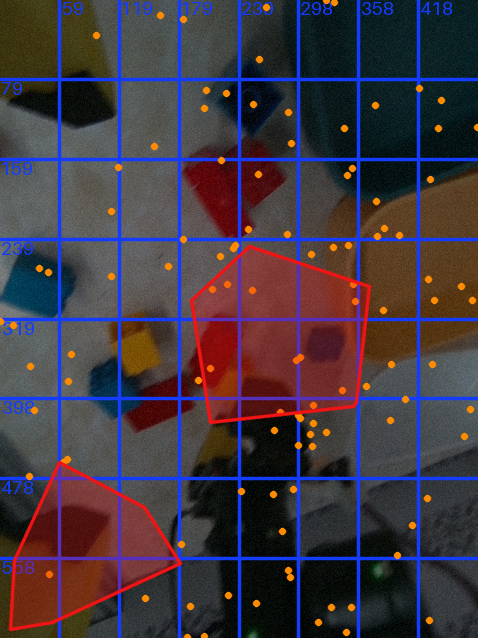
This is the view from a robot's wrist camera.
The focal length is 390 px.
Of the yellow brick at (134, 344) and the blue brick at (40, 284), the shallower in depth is the blue brick.
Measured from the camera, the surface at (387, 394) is 50cm away.
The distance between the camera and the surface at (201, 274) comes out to 34cm.
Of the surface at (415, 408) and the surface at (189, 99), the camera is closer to the surface at (189, 99).
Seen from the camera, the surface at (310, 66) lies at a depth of 22cm.
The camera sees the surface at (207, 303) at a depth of 36cm.
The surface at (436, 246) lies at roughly 39cm from the camera.
